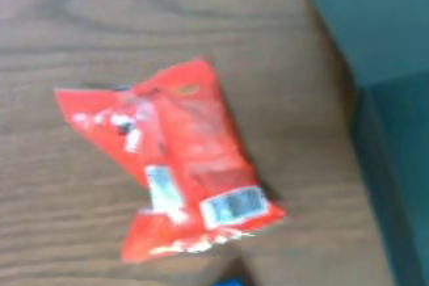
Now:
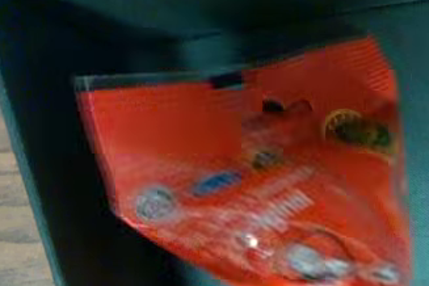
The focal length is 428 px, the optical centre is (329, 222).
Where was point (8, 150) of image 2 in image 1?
[304, 187]
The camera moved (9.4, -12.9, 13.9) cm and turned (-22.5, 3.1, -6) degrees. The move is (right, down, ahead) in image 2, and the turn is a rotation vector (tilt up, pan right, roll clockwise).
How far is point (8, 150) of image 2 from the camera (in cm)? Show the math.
Same point in image 1: (304, 187)
Lens distortion: too large to triangulate
Depth ≈ 16.0 cm
